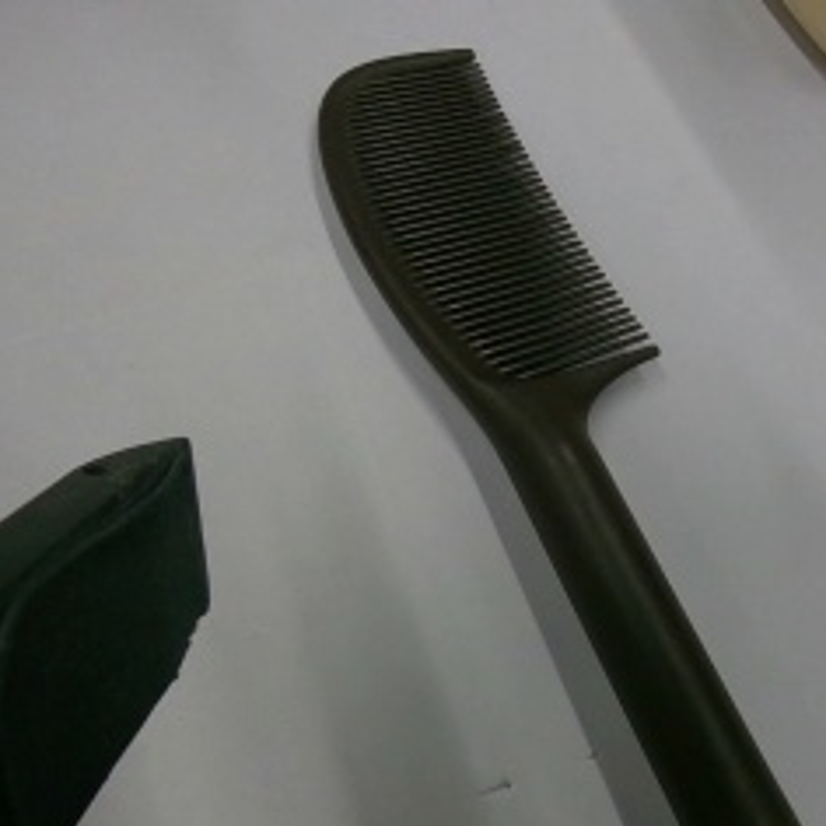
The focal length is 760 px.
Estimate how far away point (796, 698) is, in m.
0.15
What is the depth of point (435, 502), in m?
0.16
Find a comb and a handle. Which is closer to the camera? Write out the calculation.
Comb: pixel (505, 302), depth ≈ 17.1 cm
Handle: pixel (722, 789), depth ≈ 12.8 cm
Depths: 12.8 < 17.1
Answer: handle
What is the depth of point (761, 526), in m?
0.17
